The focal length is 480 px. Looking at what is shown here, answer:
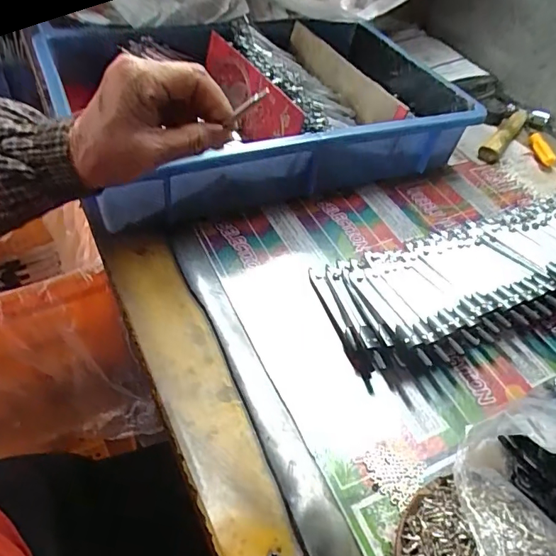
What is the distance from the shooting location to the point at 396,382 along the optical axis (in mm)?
367

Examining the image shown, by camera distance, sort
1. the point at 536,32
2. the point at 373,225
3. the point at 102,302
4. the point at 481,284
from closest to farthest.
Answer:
the point at 481,284 → the point at 373,225 → the point at 102,302 → the point at 536,32

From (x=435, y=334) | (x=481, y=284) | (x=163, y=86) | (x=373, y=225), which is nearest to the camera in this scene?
(x=163, y=86)

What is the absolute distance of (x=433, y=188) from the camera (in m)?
0.539

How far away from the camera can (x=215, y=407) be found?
33.6 centimetres

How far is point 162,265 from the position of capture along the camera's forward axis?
425 mm

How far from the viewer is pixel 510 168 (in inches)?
23.00

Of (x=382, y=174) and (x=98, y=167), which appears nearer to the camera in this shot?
(x=98, y=167)

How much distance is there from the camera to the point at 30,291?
1.760 feet

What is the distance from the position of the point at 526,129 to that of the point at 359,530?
56.9 cm

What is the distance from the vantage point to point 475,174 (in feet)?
1.853

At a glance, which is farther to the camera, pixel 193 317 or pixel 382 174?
pixel 382 174

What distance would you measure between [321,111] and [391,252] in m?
0.155

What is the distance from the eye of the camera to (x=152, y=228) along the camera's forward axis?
0.454 meters

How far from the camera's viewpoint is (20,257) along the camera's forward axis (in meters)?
0.872

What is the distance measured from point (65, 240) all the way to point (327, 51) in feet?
1.529

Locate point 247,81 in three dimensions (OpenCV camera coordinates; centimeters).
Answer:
(-3.5, -22.5, 55.3)

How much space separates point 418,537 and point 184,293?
24.7 centimetres

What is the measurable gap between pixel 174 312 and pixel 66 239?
0.419 metres

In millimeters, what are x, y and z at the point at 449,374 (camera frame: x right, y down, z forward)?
(135, 76, 375)

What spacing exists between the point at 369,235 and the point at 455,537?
11.15 inches

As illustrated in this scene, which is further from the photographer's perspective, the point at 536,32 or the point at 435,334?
the point at 536,32

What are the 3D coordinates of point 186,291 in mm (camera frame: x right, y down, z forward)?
(-78, 12, 407)
